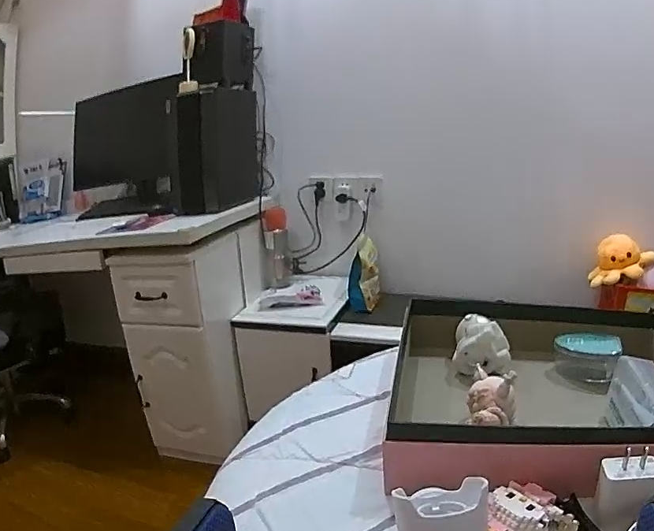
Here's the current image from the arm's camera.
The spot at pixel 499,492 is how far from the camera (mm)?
260mm, roughly.
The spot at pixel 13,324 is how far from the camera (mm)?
1546mm, roughly.
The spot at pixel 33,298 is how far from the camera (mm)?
1692mm, roughly.
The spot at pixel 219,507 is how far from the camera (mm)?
96mm, roughly.
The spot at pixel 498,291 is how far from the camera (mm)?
1518mm, roughly.
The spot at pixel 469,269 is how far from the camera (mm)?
1532mm, roughly.
